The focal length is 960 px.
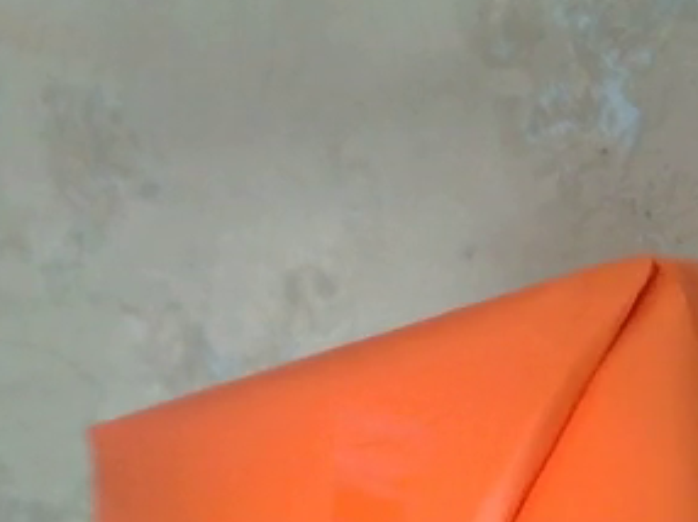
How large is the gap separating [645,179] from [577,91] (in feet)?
0.122

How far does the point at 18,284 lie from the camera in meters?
0.592

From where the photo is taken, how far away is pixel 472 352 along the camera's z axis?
0.147m

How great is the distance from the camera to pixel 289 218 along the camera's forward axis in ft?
1.325

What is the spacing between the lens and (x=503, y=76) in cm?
32.6

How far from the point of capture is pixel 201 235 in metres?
0.449

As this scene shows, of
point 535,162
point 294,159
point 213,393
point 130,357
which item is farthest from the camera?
point 130,357

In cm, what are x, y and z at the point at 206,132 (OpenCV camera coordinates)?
(-6.7, -6.0, 44.9)

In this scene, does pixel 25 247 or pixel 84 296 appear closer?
pixel 84 296

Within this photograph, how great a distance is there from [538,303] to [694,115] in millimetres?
159

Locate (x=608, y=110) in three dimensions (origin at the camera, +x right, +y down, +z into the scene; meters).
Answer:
(0.078, -0.046, 0.298)

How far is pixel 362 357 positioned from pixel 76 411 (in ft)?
1.328

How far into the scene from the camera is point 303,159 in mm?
398

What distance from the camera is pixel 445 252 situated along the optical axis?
342 mm

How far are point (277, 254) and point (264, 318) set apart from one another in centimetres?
2.8

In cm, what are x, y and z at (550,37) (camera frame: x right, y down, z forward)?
(6.4, -7.2, 31.4)

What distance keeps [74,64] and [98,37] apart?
0.031 meters

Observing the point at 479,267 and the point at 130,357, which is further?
the point at 130,357

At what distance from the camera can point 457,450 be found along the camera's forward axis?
0.142 metres

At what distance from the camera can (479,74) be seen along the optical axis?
1.096 feet

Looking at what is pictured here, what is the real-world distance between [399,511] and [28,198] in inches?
19.22

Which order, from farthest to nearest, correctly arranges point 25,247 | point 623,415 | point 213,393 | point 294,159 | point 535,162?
point 25,247 > point 294,159 > point 535,162 > point 213,393 > point 623,415
